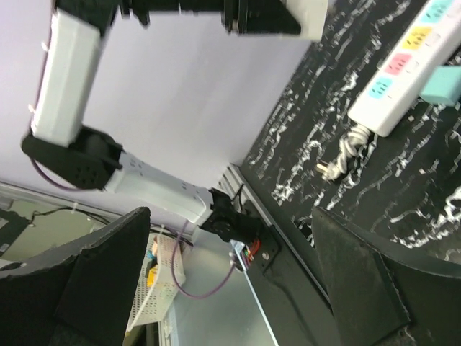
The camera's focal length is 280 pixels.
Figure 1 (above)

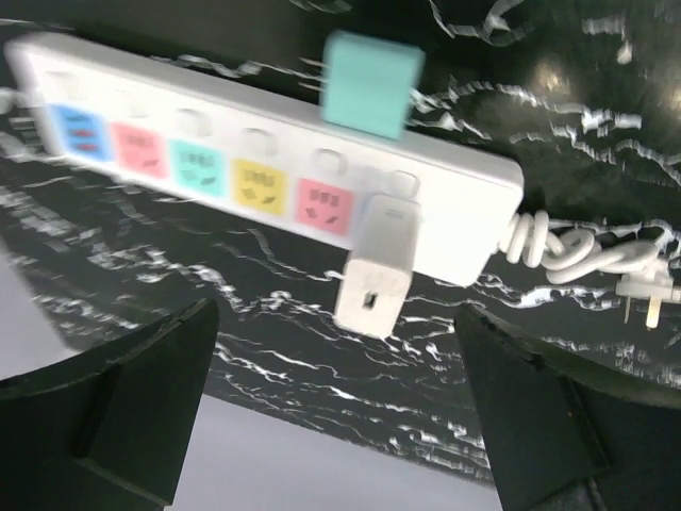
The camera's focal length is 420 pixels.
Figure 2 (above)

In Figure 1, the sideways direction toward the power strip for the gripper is right.
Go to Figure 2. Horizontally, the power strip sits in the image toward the left.
